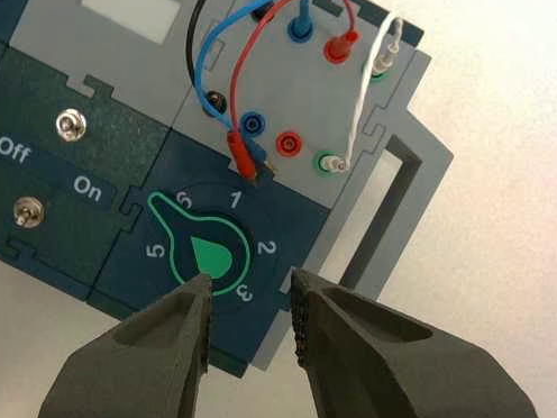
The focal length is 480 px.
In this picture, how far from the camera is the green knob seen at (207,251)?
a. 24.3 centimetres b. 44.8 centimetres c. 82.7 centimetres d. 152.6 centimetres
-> a
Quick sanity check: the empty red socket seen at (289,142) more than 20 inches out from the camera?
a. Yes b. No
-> b
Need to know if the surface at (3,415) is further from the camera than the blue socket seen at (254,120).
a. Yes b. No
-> a
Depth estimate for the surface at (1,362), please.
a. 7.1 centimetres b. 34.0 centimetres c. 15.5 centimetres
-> b
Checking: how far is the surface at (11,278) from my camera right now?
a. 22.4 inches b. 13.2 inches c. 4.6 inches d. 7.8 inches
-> b
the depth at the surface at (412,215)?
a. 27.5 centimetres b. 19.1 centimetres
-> a
